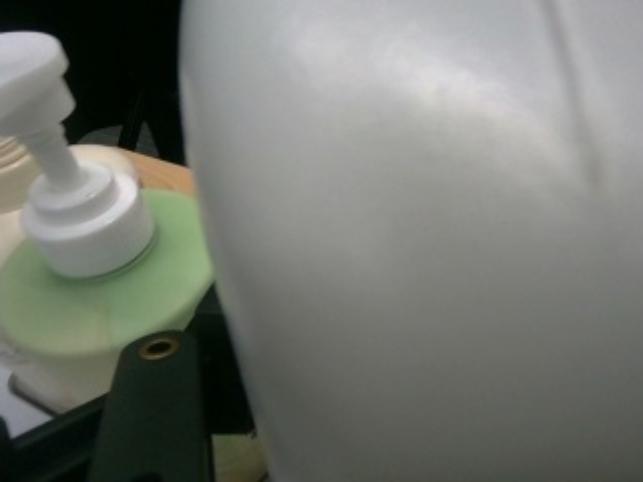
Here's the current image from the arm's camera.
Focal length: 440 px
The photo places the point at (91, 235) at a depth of 14.0 cm.
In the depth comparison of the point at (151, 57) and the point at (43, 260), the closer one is the point at (43, 260).
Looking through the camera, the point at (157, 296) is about 14.6 cm away.
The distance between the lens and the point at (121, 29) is 126.0 cm.
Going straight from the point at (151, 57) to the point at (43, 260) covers 137.0 cm.
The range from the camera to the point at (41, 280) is 15.2 cm.
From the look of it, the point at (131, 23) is 124.4 cm from the camera.
